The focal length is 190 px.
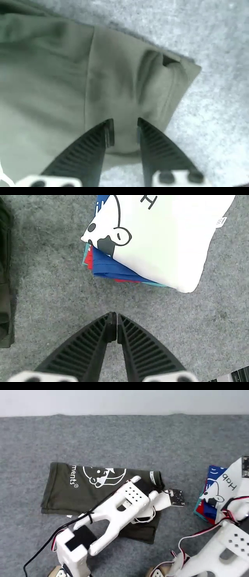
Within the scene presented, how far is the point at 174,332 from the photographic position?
0.992 feet

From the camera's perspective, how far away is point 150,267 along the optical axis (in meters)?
0.210

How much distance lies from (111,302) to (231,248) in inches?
8.86

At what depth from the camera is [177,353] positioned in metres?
0.304

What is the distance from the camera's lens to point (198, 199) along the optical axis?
0.231 m

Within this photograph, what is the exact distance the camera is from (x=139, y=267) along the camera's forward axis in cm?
21.1

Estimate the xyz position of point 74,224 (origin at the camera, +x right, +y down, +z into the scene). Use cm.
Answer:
(-7.1, -9.1, 27.1)

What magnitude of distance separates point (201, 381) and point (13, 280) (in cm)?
32.9

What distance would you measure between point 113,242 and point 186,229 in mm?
88

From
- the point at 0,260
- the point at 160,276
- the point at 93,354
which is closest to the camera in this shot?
the point at 93,354

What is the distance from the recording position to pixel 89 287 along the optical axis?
0.276m

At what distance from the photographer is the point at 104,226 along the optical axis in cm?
21.7

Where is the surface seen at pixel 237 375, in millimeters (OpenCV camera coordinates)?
(660, 508, 1077)

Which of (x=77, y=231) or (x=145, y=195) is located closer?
(x=145, y=195)

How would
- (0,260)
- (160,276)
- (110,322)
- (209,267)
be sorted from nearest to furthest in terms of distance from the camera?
(110,322), (160,276), (0,260), (209,267)

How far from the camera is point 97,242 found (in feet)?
0.702

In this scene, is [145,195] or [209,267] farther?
[209,267]

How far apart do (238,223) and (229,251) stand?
0.167 feet

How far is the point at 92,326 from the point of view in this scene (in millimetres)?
118

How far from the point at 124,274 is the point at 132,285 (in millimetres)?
68

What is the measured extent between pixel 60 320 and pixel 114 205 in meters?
0.171

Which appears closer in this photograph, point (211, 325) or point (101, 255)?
point (101, 255)

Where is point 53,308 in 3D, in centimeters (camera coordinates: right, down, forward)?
(-10.1, 2.8, 26.8)
